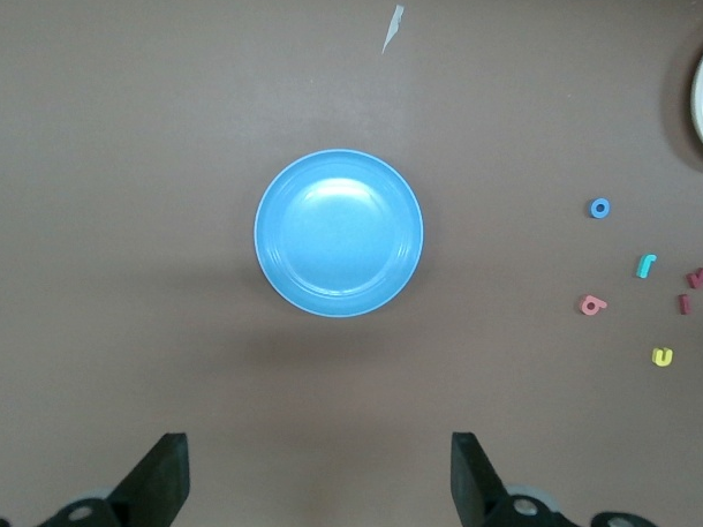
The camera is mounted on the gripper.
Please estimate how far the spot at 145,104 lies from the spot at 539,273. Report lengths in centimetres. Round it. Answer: Roughly 52cm in a straight line.
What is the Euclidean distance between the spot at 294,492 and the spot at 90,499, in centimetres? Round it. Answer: Around 56cm.
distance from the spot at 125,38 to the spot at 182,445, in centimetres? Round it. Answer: approx 50cm
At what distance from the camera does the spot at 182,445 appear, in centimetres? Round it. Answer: 15cm or so.
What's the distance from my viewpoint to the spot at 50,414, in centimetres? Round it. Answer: I'd say 55cm.
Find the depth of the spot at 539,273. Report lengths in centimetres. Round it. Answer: 58cm or so.
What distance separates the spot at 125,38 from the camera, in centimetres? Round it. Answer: Approximately 49cm.
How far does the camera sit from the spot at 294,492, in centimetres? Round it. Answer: 60cm from the camera.
